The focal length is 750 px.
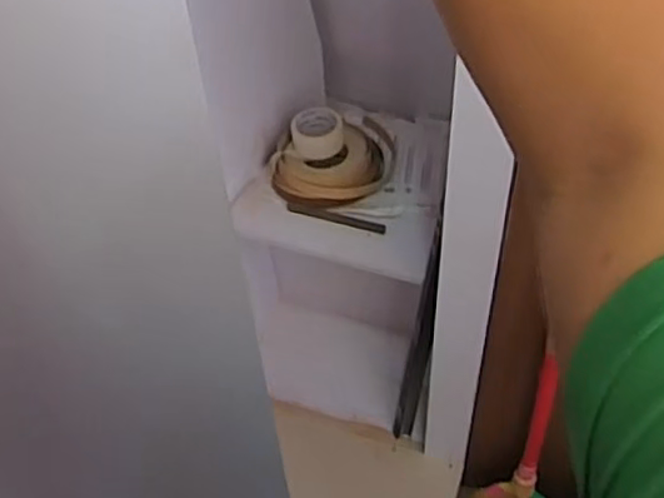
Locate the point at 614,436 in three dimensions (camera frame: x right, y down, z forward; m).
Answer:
(0.090, 0.060, 0.241)

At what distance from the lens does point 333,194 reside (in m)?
1.430

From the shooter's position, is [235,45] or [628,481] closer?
[628,481]

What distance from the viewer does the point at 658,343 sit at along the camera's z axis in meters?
0.238

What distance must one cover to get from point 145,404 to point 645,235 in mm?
672

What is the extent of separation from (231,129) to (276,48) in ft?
0.556

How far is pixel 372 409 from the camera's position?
1.641m

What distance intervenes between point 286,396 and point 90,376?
3.127 feet

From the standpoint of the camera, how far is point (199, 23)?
129.6cm

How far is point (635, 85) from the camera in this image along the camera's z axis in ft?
0.834

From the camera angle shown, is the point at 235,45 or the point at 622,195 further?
the point at 235,45

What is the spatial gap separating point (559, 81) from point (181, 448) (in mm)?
686

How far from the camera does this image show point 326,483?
1579 mm

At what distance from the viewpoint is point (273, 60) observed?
1383 mm

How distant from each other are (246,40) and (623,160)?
1163 millimetres

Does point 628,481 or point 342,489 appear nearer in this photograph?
point 628,481

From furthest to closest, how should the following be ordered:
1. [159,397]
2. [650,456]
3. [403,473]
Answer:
[403,473]
[159,397]
[650,456]

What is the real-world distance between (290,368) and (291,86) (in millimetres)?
648

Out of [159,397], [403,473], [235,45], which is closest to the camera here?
[159,397]

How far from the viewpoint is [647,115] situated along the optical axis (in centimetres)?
25.4

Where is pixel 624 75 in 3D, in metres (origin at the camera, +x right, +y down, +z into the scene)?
(0.099, -0.059, 0.256)

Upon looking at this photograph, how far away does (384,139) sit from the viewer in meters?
1.530

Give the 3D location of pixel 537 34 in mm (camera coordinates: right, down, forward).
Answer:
(72, -76, 267)
